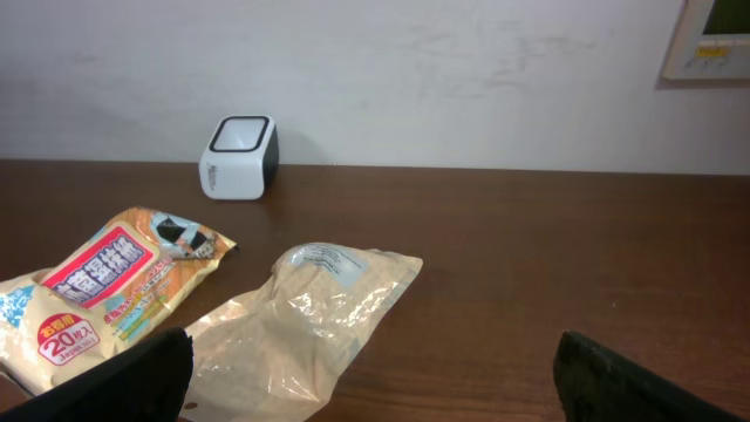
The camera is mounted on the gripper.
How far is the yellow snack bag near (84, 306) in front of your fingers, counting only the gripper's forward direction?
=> Close to 168 millimetres.
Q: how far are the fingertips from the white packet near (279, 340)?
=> It's 214 millimetres.
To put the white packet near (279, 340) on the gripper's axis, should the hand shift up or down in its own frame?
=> In the tool frame, pointing straight at the white packet near (279, 340) requires the gripper to move down.
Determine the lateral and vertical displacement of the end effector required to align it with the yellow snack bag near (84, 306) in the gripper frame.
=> You'd move 230 millimetres to the left and 124 millimetres down.
